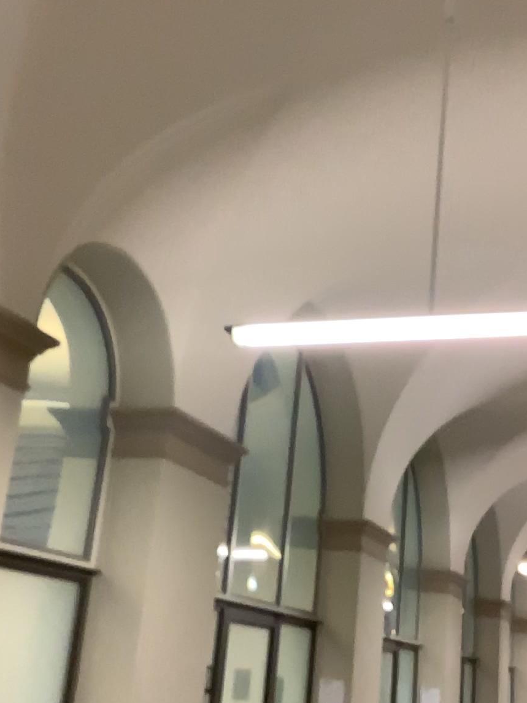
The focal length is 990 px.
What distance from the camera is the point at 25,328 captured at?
4.03 m

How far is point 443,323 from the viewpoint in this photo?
3421 millimetres

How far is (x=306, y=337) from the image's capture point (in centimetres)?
369

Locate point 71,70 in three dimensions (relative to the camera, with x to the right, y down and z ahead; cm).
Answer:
(-76, -112, 398)

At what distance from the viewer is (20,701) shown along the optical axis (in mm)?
4646

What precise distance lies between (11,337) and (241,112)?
5.38 feet

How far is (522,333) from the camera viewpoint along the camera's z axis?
3.32m

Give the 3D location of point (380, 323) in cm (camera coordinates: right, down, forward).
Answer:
(41, -10, 351)

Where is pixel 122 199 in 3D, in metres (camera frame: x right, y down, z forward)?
(-0.66, -0.71, 4.67)

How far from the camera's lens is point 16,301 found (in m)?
3.99

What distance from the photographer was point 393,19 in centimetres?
454

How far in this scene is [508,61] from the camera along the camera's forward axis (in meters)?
4.79

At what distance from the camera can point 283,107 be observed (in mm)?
4874
